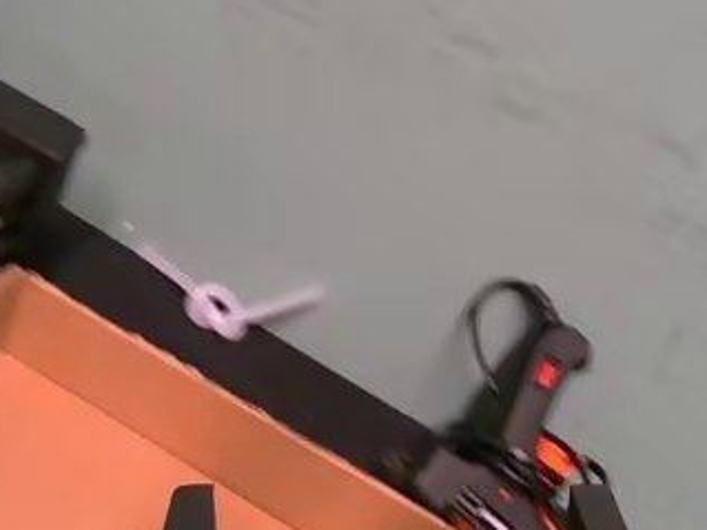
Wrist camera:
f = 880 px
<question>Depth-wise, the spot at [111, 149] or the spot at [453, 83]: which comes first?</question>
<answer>spot at [453, 83]</answer>
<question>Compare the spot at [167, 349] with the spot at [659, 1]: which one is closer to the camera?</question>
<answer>spot at [659, 1]</answer>
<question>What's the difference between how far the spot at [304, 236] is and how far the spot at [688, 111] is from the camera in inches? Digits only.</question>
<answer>3.0</answer>
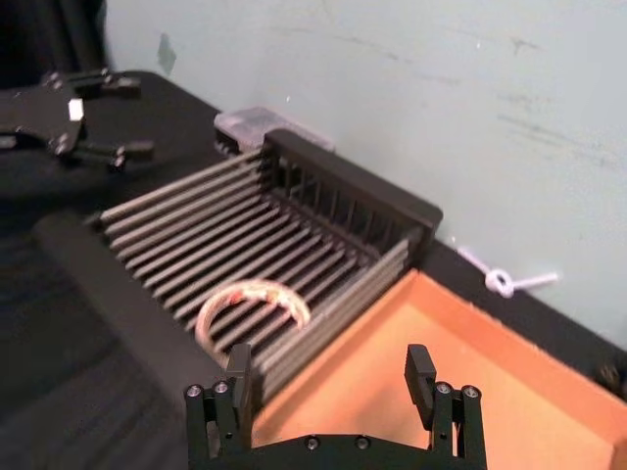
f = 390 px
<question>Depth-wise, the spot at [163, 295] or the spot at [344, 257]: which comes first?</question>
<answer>spot at [163, 295]</answer>
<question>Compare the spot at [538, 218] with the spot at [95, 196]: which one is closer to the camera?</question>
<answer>spot at [538, 218]</answer>
